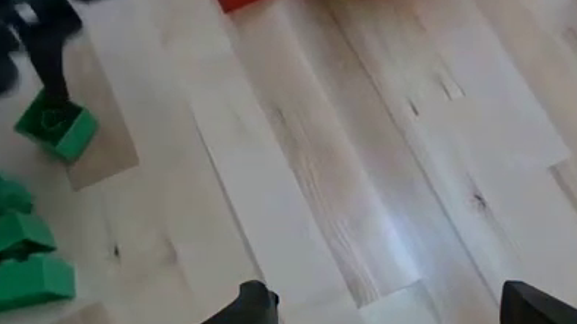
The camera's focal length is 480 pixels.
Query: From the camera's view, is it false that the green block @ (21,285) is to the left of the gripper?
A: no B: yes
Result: A
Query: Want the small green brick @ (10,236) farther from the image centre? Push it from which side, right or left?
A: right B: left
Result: A
